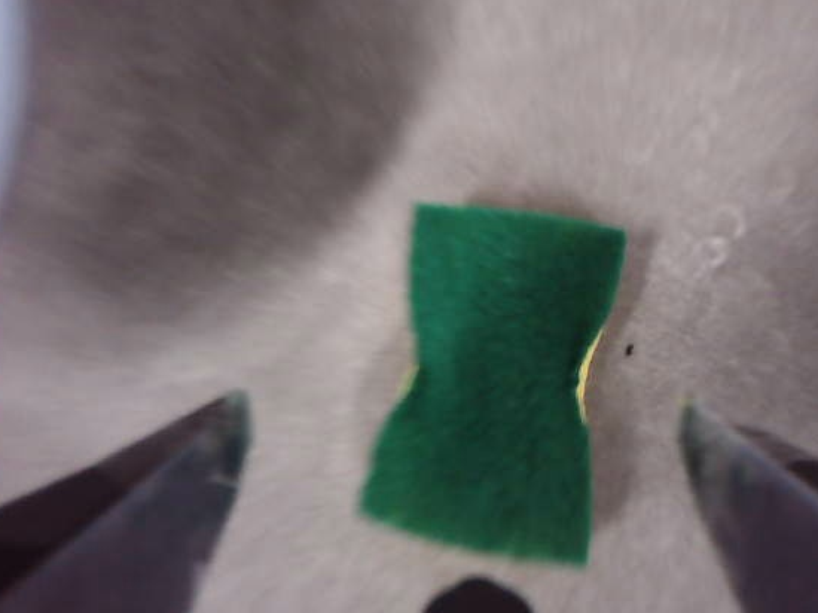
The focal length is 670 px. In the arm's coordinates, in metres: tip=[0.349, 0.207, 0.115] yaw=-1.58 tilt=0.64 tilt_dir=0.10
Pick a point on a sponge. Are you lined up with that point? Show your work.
Sponge: pixel (500, 386)
Spot straight below the gripper: (482, 425)
Offset right in the image ~ 0.006 m
Offset up in the image ~ 0.011 m
Image right, in the arm's axes = (cos(yaw), sin(yaw)) = (cos(-1.58), sin(-1.58)) = (-0.009, -1.000)
Image up, in the arm's axes = (-sin(yaw), cos(yaw)) = (1.000, -0.009)
Move = offset right * image right + offset up * image up = 0.006 * (-0.009, -1.000) + 0.011 * (1.000, -0.009) = (0.011, -0.006) m
Target = tip + move = (0.349, 0.207) + (0.011, -0.006) = (0.360, 0.201) m
Distance to move = sqrt(0.011**2 + (-0.006)**2) = 0.013 m
Lined up (within 0.02 m)? 0.013 < 0.02, so yes
